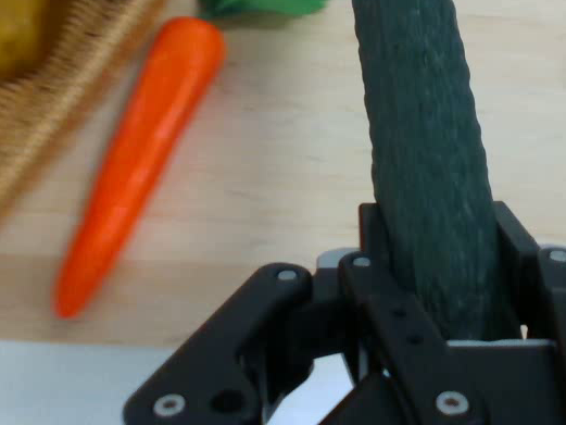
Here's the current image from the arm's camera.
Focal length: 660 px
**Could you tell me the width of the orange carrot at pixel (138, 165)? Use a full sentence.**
From the image, the width of the orange carrot at pixel (138, 165) is estimated at 1.3 inches.

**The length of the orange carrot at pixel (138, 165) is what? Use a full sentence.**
Physically, the orange carrot at pixel (138, 165) is about 6.9 inches in length.

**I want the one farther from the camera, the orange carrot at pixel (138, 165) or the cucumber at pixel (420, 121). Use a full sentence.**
Between the orange carrot at pixel (138, 165) and the cucumber at pixel (420, 121), the one lying at greater depth is the orange carrot.

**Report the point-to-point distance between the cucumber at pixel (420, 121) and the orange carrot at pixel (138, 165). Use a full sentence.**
A string stretched from the cucumber at pixel (420, 121) to the orange carrot at pixel (138, 165) would measure 8.7 inches.

